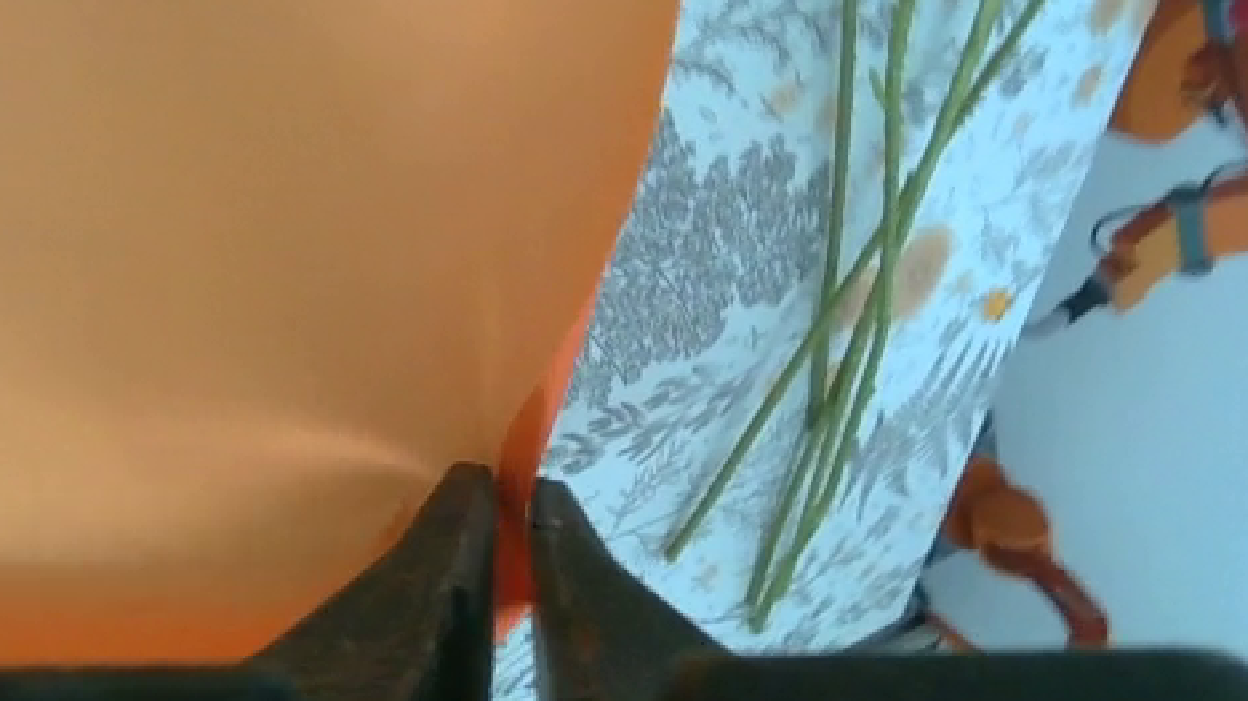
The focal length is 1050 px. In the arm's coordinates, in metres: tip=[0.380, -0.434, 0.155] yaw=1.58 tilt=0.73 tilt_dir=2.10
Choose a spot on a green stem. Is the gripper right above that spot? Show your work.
Green stem: pixel (838, 171)
Where the gripper would land: (156, 207)
Error right in the picture ≈ 0.250 m
Error up in the picture ≈ -0.046 m (measured in the arm's xy plane; from this camera angle, the point appears above the landing spot)
Picture right, in the arm's axes = (cos(yaw), sin(yaw)) = (cos(1.58), sin(1.58)) = (-0.009, 1.000)
Picture up, in the arm's axes = (-sin(yaw), cos(yaw)) = (-1.000, -0.009)
Move = error right × picture right + error up × picture up = 0.250 × (-0.009, 1.000) + (-0.046) × (-1.000, -0.009) = (0.044, 0.250) m
Goal = tip + move = (0.380, -0.434) + (0.044, 0.250) = (0.424, -0.184) m
Distance to move = √(0.044² + 0.250²) = 0.254 m
Lined up (within 0.02 m)? 0.254 ≥ 0.02, so no
